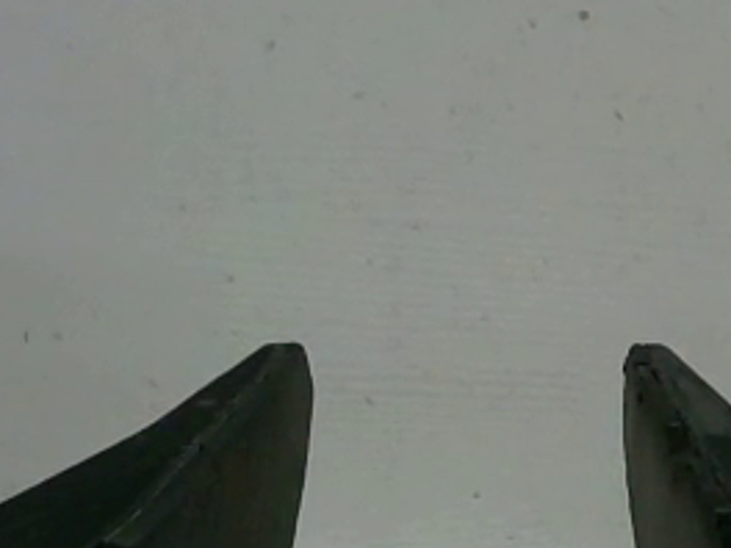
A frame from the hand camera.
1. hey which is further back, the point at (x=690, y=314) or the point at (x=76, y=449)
Probably the point at (x=690, y=314).
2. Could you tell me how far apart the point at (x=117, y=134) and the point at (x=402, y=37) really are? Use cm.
About 10.5cm, straight-line.
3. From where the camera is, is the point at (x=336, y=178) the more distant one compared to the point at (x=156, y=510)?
yes
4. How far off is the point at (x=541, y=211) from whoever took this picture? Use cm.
Its depth is about 36.4cm.
